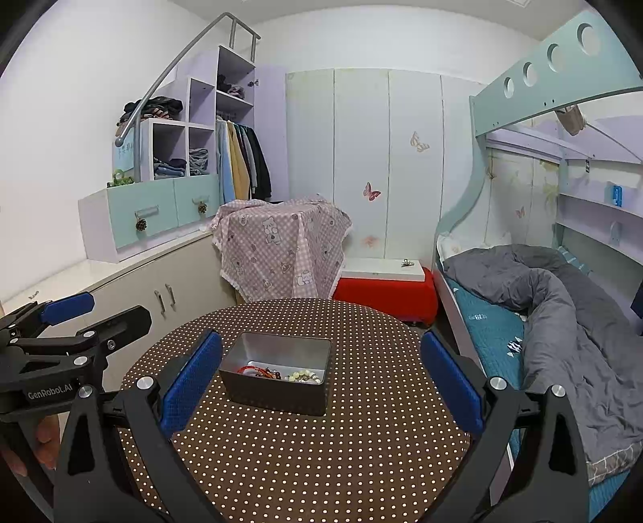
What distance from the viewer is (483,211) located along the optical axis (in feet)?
4.968

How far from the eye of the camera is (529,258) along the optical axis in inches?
43.72

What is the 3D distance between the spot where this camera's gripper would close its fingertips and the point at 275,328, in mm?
391

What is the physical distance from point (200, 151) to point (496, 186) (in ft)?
6.510

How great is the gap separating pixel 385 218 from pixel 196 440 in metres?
1.724

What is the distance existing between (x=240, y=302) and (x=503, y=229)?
1.915 m

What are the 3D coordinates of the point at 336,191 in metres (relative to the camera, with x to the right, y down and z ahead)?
(0.114, -0.515, 1.754)

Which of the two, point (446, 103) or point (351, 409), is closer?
point (351, 409)

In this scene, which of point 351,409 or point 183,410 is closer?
point 183,410

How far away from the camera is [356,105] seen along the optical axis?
1.503 meters

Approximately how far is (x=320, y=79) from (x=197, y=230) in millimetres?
1376

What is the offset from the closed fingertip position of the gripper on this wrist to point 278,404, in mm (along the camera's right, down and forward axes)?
(-58, 155, 162)

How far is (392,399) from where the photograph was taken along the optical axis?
1.017 ft

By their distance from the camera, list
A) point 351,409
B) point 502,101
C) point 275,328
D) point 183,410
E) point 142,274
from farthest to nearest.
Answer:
point 502,101
point 142,274
point 275,328
point 351,409
point 183,410

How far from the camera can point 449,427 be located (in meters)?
0.244

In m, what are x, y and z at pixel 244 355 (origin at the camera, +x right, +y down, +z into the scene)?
(-0.124, 0.151, 0.372)

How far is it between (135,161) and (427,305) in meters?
1.809

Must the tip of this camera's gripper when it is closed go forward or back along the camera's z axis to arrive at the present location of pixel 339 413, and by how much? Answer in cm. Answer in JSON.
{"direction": "forward", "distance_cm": 16.3}

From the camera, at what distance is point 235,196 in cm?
137.3

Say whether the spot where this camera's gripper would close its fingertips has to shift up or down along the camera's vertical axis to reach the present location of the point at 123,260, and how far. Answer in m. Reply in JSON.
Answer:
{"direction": "up", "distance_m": 0.046}

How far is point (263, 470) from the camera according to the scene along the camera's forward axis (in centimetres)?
20.6

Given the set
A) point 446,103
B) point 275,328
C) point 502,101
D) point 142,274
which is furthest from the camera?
point 446,103

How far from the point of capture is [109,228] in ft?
2.268

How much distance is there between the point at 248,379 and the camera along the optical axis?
280 mm

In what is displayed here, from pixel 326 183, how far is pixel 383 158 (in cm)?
44.9

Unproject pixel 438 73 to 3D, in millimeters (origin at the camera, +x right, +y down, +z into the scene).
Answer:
(858, -1378, 1262)
